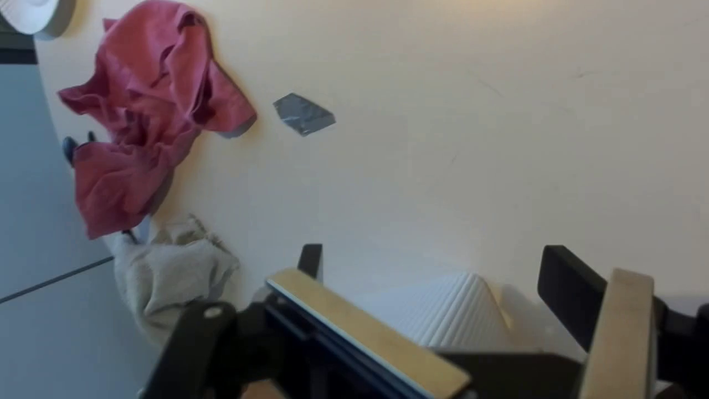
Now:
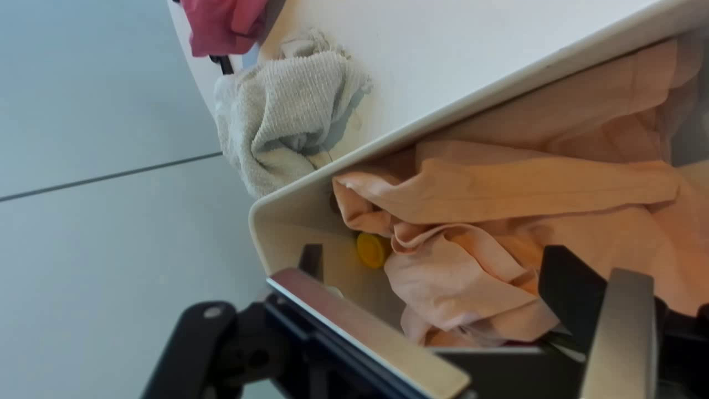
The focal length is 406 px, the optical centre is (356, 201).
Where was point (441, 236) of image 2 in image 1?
out of view
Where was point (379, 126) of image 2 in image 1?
[247, 293]
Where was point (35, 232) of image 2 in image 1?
out of view
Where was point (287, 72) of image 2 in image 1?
[170, 259]
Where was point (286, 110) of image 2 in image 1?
[170, 288]
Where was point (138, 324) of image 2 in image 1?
out of view
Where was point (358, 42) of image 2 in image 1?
[227, 232]
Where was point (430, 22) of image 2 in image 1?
[274, 233]
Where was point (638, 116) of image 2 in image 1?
hidden
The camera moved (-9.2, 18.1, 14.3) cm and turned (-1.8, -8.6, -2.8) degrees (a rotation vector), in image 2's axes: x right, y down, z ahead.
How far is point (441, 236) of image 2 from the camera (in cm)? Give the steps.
Same point in image 1: out of view, so can't triangulate
Estimated depth ≈ 27.8 cm
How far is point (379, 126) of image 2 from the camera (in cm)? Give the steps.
Same point in image 1: (247, 293)
Lens distortion: small
Without the rotation = (247, 293) rotated by (1.8, 8.6, 2.8) degrees = (307, 273)
Disparity in y = 273 - 126 = 147 px
Pixels from centre = 273 - 201 = 72 px
Depth = (focal length · move down - pixels from centre · move ahead) / disparity = (406 · 18.1 - 72 · 14.3) / 147 = (7348.6 - 1029.6) / 147 = 6319 / 147 = 43.0 cm
